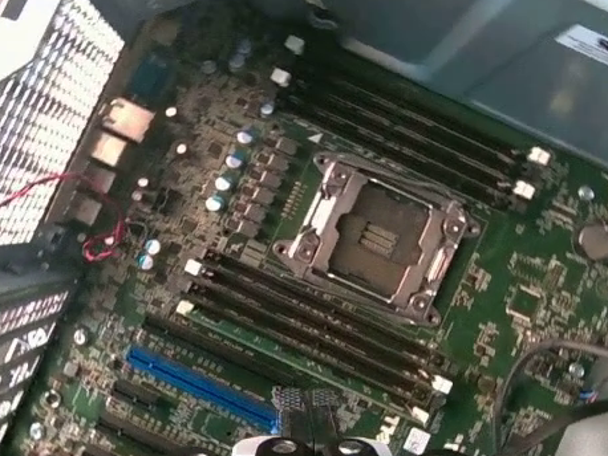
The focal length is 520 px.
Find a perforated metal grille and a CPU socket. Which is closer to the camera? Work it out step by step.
Perforated metal grille: pixel (27, 123), depth: about 21.2 cm
CPU socket: pixel (379, 239), depth: about 30.0 cm
Comparison: 21.2 < 30.0
Answer: perforated metal grille
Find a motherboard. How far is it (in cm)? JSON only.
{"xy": [343, 233], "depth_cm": 29.8}
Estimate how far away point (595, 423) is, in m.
0.312
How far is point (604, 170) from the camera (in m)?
0.303
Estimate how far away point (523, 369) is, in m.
0.296
